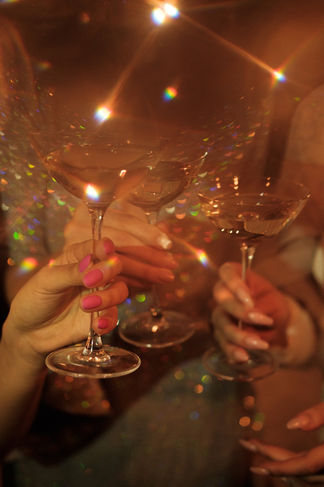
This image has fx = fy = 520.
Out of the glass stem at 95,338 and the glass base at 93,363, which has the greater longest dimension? the glass stem
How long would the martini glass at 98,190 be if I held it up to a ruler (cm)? 15.7 centimeters
